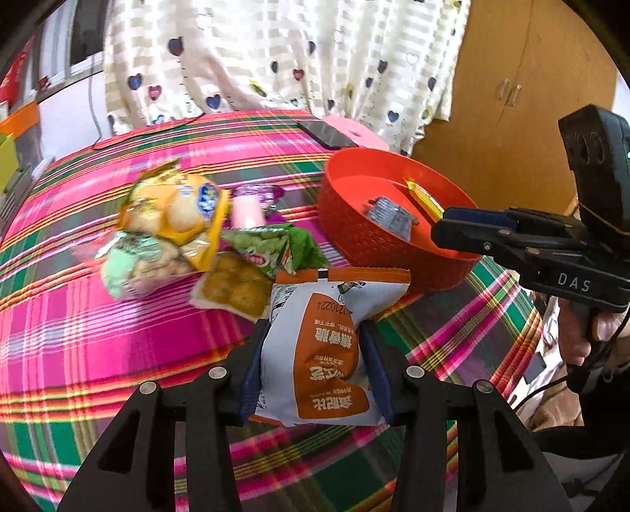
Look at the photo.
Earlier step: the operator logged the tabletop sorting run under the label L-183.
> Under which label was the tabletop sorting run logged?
The run was logged under the label L-183.
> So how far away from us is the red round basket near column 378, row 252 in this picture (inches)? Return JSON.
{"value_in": 8.0}
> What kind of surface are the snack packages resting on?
They are on a table covered with a colorful plaid cloth.
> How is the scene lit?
Brightly, with daylight from the window
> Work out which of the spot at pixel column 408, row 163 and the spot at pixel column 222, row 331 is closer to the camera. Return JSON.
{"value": "spot at pixel column 222, row 331"}
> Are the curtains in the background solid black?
No, the curtains are pale with a heart pattern.
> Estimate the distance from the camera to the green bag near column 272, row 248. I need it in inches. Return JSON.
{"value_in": 6.0}
